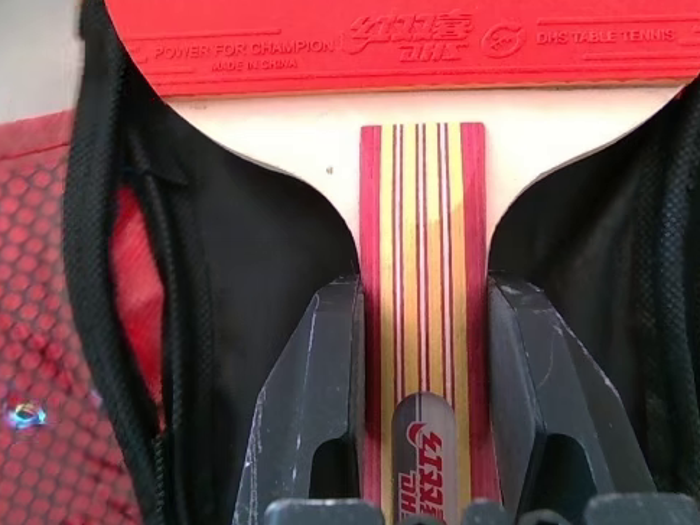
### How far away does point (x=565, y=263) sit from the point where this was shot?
0.125 meters

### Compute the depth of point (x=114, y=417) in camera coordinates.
0.132 meters

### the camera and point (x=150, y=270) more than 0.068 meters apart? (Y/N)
Y

